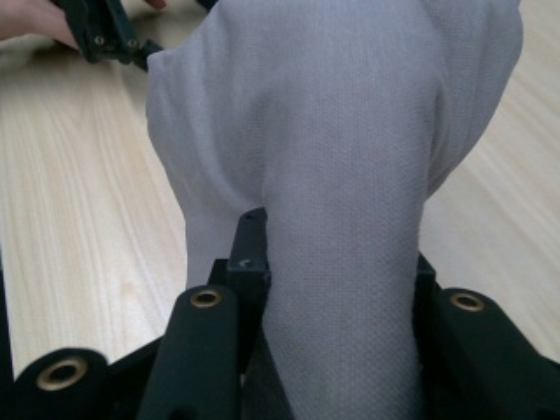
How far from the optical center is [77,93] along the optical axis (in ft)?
0.999

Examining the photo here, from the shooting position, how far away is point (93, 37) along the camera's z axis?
24.8cm

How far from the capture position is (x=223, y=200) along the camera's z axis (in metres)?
0.129

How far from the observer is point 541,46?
0.285 m

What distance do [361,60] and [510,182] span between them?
0.646 feet

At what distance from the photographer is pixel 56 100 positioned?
0.303 m

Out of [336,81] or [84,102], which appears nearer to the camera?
[336,81]

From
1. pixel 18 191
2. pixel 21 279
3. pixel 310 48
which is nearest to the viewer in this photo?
pixel 310 48

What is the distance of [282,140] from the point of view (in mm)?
85

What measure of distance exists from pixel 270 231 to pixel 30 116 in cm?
29.9

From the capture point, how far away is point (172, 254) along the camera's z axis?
22.7 cm

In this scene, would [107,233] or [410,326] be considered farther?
[107,233]

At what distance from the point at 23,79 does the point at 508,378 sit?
39.1 centimetres

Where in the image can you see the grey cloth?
(326, 114)

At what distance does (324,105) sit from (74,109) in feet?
0.925

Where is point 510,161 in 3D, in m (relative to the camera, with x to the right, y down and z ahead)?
(0.145, -0.030, 0.240)

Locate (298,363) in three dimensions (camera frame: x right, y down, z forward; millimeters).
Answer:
(3, 29, 71)

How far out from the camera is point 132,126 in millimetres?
281
